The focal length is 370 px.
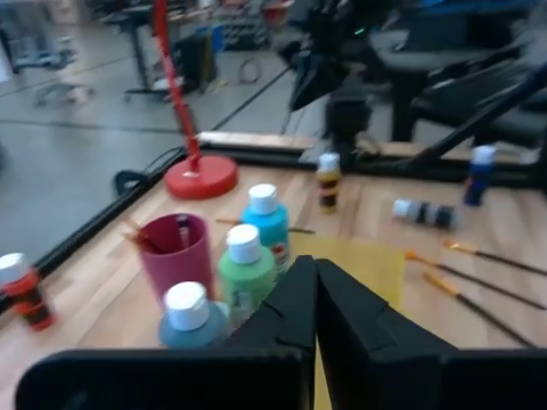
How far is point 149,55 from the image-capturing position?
4456 mm

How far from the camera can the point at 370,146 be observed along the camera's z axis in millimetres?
770

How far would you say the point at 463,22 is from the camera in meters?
1.001

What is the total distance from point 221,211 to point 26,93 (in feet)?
16.791

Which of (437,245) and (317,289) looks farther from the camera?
(437,245)

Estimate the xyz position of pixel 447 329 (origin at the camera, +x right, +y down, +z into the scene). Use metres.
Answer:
(0.197, 0.141, 0.410)

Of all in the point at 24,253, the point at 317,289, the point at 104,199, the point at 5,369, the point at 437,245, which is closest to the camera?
the point at 317,289

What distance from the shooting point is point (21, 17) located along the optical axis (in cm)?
362.7

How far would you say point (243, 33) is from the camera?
514.1 cm

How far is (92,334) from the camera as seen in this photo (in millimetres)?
439

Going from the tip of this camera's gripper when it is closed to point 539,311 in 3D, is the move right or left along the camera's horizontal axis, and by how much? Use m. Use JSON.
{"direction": "right", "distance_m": 0.299}

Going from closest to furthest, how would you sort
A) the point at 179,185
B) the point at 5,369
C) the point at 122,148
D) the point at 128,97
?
the point at 5,369, the point at 179,185, the point at 122,148, the point at 128,97

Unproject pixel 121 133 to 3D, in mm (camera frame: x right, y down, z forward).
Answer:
(-1377, -644, 3361)

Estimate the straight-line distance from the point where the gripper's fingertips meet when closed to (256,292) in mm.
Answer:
224

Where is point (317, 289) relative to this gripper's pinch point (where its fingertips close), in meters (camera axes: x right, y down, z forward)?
(-0.002, -0.001, -0.024)

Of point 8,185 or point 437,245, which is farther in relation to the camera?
point 8,185

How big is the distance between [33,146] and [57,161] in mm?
496

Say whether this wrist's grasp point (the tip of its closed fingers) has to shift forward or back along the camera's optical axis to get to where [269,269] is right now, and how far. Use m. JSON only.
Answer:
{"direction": "forward", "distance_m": 0.218}

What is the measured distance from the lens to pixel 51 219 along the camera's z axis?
7.353ft

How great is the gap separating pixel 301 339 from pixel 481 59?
1159 mm

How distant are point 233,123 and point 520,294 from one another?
3.102 meters

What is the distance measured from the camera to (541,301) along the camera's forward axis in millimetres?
434

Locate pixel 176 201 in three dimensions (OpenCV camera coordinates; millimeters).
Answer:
(-182, -7, 696)

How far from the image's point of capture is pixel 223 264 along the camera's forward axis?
12.62 inches

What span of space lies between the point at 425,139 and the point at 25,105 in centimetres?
470.7

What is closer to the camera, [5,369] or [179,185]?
[5,369]

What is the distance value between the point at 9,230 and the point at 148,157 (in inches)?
41.11
